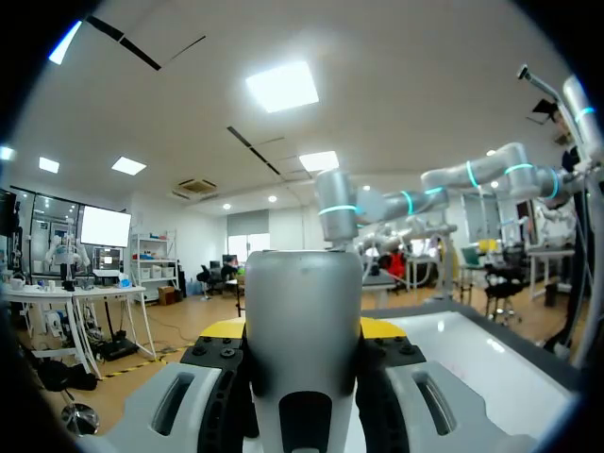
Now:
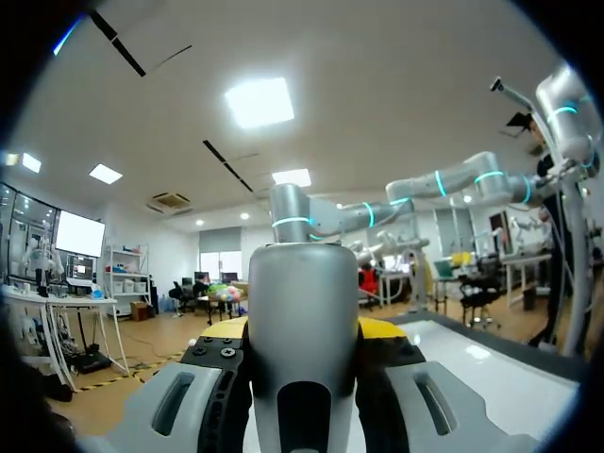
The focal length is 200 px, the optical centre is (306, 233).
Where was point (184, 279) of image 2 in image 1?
[212, 263]
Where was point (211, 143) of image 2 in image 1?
[236, 129]
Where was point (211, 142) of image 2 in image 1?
[235, 127]
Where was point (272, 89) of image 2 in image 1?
[294, 72]
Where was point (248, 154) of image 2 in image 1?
[274, 138]
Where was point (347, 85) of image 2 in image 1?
[371, 67]
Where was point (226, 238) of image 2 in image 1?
[254, 221]
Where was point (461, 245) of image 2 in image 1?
[488, 232]
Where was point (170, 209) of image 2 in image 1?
[196, 195]
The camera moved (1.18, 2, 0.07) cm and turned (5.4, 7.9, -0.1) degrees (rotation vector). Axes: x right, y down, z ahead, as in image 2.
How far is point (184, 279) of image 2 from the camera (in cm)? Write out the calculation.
Match in image 1: (212, 263)
Lens distortion: too large to triangulate
Depth by eye: about 472.0 cm
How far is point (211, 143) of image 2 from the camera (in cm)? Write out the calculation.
Match in image 1: (236, 129)
Lens distortion: too large to triangulate
Depth by eye: about 222.4 cm
